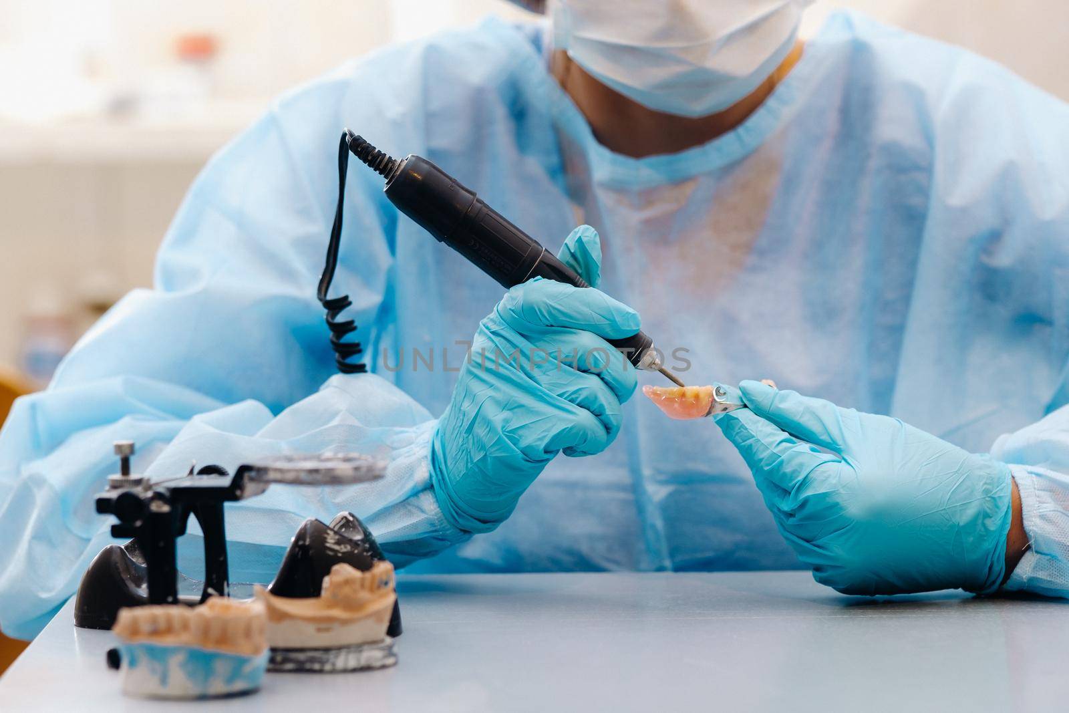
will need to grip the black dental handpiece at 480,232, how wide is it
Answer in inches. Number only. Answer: 0.9
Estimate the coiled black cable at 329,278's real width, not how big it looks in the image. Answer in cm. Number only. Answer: 1.6
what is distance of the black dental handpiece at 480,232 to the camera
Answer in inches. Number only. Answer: 28.1
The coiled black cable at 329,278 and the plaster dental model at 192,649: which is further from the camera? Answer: coiled black cable
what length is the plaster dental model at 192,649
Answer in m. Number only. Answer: 0.051
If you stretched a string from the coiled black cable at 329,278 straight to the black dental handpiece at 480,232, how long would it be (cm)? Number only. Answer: 9.0
